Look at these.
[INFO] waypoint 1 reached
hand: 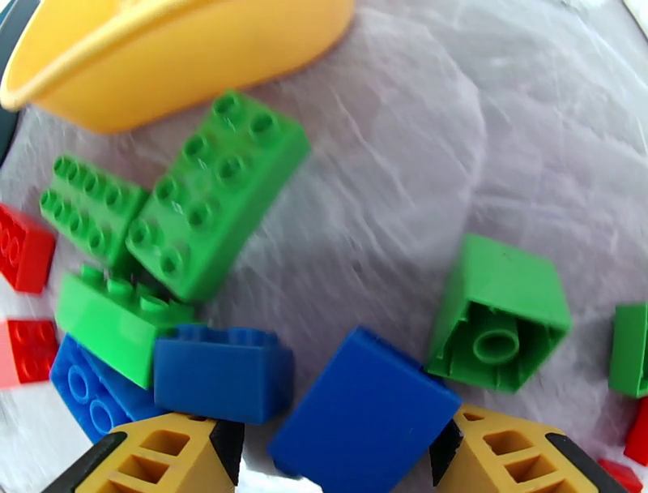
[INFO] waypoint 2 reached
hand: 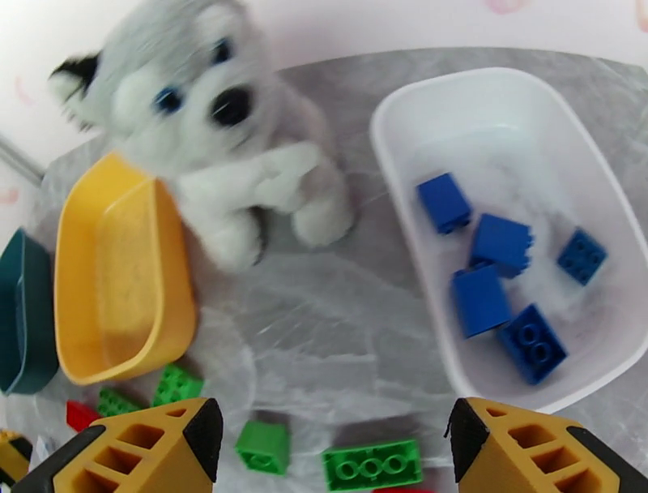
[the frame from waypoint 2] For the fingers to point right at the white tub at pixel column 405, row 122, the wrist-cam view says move up.
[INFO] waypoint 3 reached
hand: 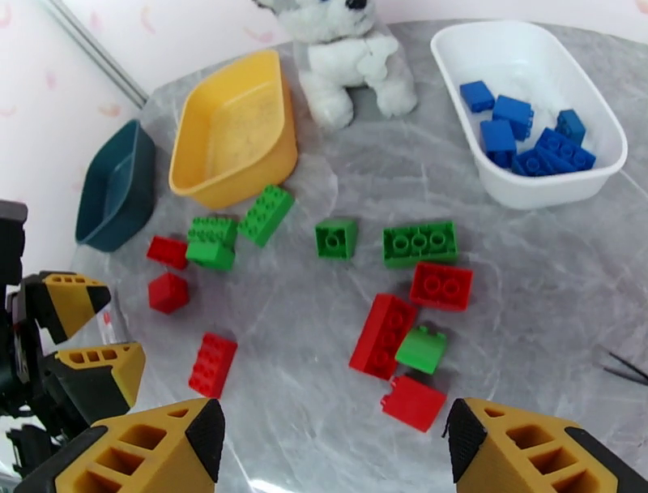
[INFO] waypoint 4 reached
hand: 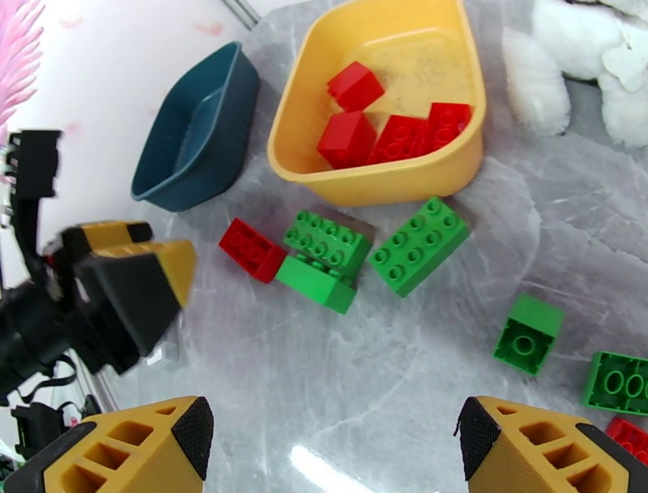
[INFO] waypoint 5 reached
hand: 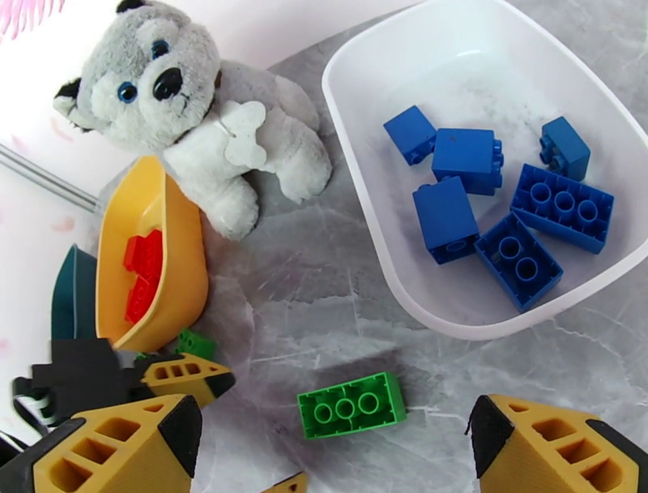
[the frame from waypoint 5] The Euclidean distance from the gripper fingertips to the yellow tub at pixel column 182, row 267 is 9.3 inches.
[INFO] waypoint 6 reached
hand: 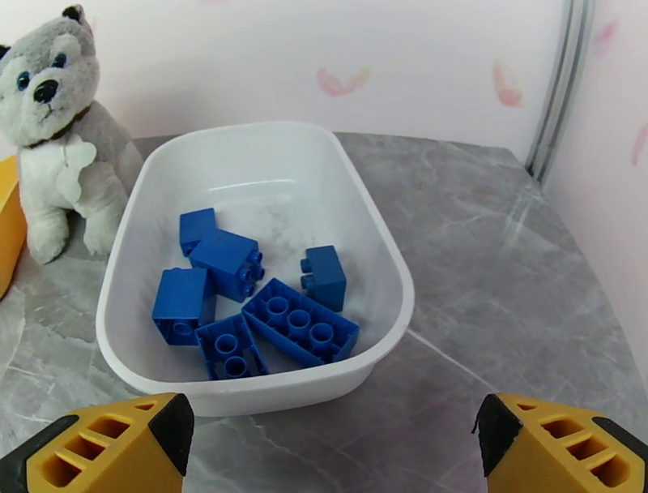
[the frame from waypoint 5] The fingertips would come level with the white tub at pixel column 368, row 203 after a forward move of 4.3 inches.
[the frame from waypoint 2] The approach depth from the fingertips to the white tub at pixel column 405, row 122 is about 8.5 inches.
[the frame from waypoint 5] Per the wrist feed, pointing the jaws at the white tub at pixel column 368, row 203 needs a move up.
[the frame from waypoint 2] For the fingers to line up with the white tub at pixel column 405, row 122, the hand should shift 2.2 inches right.
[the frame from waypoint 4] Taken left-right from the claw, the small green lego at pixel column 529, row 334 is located 4.1 inches right.
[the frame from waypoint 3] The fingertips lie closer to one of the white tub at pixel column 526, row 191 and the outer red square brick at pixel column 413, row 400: the outer red square brick.
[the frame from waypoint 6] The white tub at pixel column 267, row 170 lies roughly 10.6 inches from the fingertips.
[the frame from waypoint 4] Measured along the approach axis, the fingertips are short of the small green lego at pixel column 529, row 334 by 2.5 inches.
